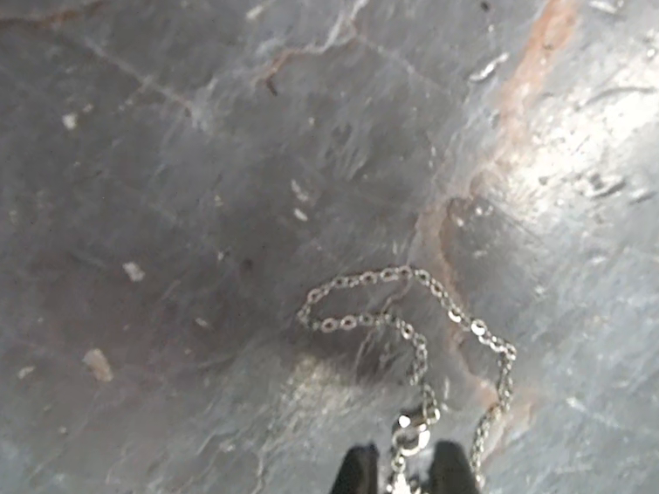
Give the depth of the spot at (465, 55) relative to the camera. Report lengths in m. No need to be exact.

0.09 metres from the camera.

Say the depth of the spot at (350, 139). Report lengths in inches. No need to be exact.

I'd estimate 4 inches.

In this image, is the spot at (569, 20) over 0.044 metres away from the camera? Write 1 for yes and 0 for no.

1

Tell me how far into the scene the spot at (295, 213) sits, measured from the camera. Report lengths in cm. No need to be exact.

The spot at (295, 213) sits about 10 centimetres away.

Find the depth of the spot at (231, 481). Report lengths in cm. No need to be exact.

That's 12 centimetres.

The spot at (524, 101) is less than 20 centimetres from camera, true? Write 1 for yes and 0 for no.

1

